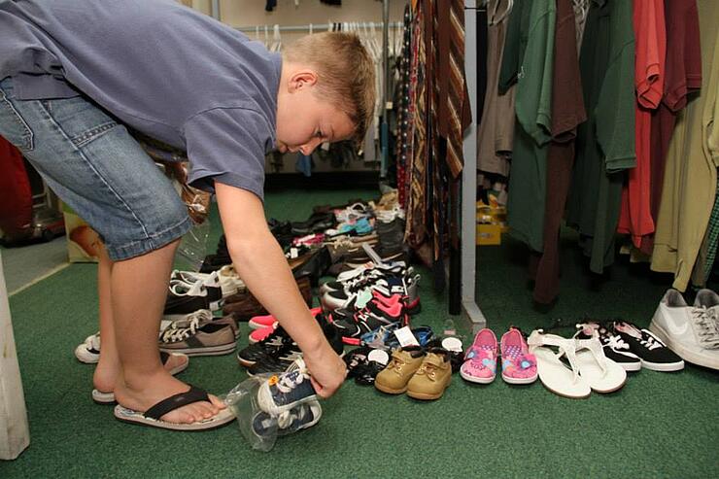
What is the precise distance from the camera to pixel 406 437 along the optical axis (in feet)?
3.76

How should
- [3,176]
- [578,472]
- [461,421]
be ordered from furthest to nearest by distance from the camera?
[3,176] → [461,421] → [578,472]

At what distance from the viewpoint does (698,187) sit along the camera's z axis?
148 centimetres

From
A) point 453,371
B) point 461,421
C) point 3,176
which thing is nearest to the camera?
point 461,421

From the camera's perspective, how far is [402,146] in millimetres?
3018

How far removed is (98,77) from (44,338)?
108 cm

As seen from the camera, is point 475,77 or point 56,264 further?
point 56,264

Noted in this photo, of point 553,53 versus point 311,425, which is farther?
point 553,53

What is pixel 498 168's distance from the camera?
187 cm

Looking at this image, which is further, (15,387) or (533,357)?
(533,357)

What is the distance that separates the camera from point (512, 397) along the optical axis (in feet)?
4.25

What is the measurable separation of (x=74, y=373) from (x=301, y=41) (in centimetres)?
109

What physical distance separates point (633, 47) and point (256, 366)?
1285 millimetres

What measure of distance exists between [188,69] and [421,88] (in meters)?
1.23

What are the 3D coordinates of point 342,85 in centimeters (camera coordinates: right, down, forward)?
(-3, -28, 99)

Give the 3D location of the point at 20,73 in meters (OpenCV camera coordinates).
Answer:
(-0.59, -0.29, 0.93)

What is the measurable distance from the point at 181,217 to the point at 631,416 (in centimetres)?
107

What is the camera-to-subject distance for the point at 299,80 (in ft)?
3.23

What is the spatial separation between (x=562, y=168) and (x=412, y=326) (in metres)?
0.67

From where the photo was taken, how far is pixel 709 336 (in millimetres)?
1410

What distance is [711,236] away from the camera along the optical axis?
150cm

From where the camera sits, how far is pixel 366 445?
3.68 ft

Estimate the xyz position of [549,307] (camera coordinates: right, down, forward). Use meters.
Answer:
(0.65, 0.23, 1.83)
